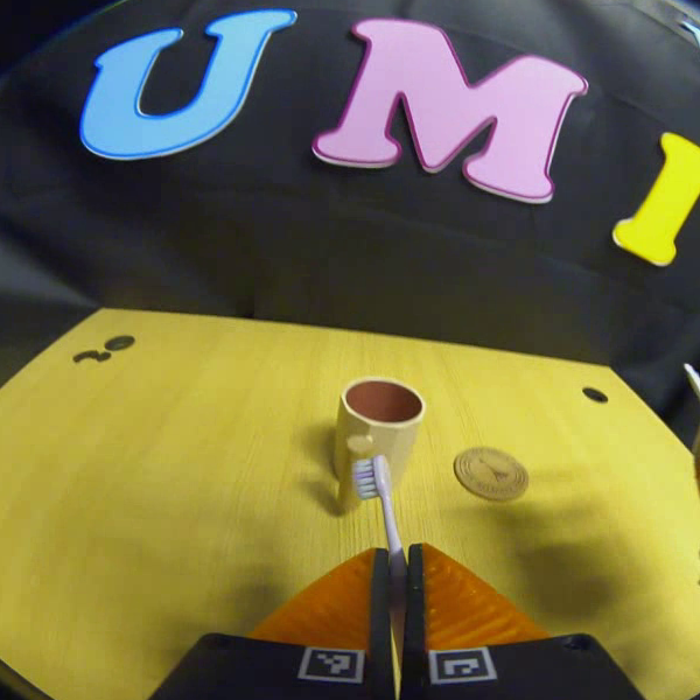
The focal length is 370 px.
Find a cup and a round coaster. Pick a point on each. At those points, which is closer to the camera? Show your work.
Cup: pixel (385, 410), depth ≈ 36.5 cm
Round coaster: pixel (489, 470), depth ≈ 40.4 cm
Compare the depths: 36.5 < 40.4
Closer: cup
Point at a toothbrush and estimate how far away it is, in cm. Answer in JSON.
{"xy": [370, 470], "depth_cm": 16.4}
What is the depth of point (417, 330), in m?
0.660
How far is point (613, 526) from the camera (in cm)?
35.0
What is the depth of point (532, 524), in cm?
34.3
